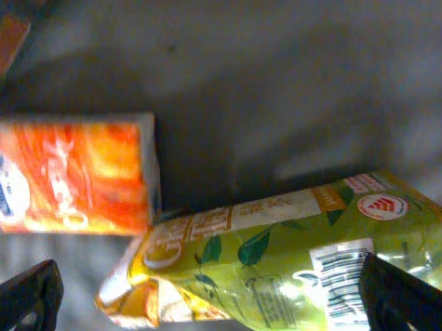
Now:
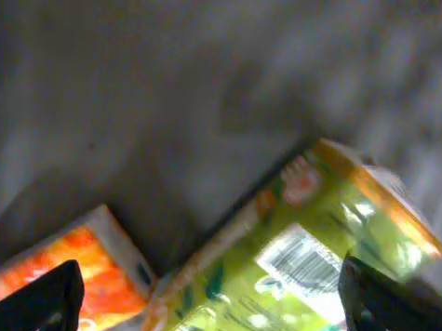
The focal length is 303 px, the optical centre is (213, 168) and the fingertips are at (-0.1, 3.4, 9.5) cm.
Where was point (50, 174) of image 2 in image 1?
[112, 53]
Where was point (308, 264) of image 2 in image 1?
[352, 279]
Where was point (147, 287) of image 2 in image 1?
[154, 213]
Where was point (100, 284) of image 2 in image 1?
[115, 188]
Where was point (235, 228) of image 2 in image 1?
[287, 207]
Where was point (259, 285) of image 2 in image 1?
[297, 275]
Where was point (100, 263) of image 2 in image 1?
[129, 169]
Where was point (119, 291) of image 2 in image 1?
[131, 204]
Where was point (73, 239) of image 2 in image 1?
[115, 131]
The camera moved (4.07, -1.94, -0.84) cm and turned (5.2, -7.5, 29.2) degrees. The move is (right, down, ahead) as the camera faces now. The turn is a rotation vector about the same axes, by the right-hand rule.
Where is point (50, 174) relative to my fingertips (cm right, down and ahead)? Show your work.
In image 1: (112, 53)
Lens distortion: small
With the camera's turn undone = (112, 53) rotated by (-5.2, 7.5, -29.2) degrees = (121, 136)
Shift in x = 121 - 50 = 71 px
Pixels from centre = 121 - 213 = -92 px
Depth = (focal length * move right - pixels from centre * move ahead) / shift = (303 * 4.07 - (-92) * (-0.84)) / 71 = (1233.21 - 77.28) / 71 = 1155.93 / 71 = 16.3 cm
Right of the camera = (x - centre x) * depth / focal length = (50 - 213) * 16.3 / 303 = -8.8 cm
Down from the camera = (y - centre y) * depth / focal length = (174 - 168) * 16.3 / 303 = 0.3 cm
Offset = (right, down, depth) - fingertips = (-8.8, 0.3, 16.3) - (-0.1, 3.4, 9.5) = (-8.7, -3.1, 6.8) cm
Between the fingers? no
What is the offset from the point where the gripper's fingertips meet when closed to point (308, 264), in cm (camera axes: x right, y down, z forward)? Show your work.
In image 1: (352, 279)
Lens distortion: small
With the camera's turn undone = (352, 279) rotated by (-5.2, 7.5, -29.2) degrees = (456, 218)
Shift in x = 456 - 308 = 148 px
Pixels from centre = 456 - 213 = 243 px
Depth = (focal length * move right - pixels from centre * move ahead) / shift = (303 * 4.07 - 243 * (-0.84)) / 148 = (1233.21 - (-204.12)) / 148 = 1437.33 / 148 = 9.7 cm
Right of the camera = (x - centre x) * depth / focal length = (308 - 213) * 9.7 / 303 = 3.0 cm
Down from the camera = (y - centre y) * depth / focal length = (264 - 168) * 9.7 / 303 = 3.1 cm
Offset = (right, down, depth) - fingertips = (3.0, 3.1, 9.7) - (-0.1, 3.4, 9.5) = (3.1, -0.3, 0.2) cm
Between the fingers? maybe
